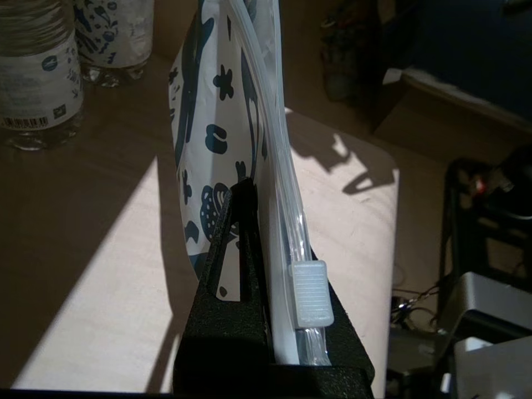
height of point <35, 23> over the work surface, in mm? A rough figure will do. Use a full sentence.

Relative to the work surface, the height of point <35, 23> is 97 mm.

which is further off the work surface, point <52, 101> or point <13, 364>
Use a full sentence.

The one that's higher is point <52, 101>.

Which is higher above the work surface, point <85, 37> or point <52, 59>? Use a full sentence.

Of point <85, 37> and point <52, 59>, point <52, 59> is higher.

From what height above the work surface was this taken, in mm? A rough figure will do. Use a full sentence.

The lens's height over the work surface is 220 mm.

